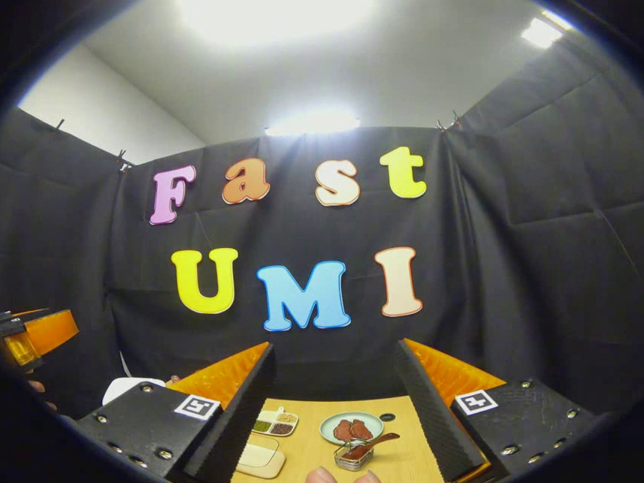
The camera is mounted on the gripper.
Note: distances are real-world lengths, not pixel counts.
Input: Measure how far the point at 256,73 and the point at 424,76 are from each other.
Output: Measured point to point, the point at 256,73 and the point at 424,76 are 174 centimetres apart.
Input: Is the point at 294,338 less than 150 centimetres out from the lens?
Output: yes
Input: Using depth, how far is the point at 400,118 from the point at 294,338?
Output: The point at 400,118 and the point at 294,338 are 311 centimetres apart.
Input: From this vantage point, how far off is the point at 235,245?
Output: From the viewpoint of this photo, the point at 235,245 is 94 centimetres away.
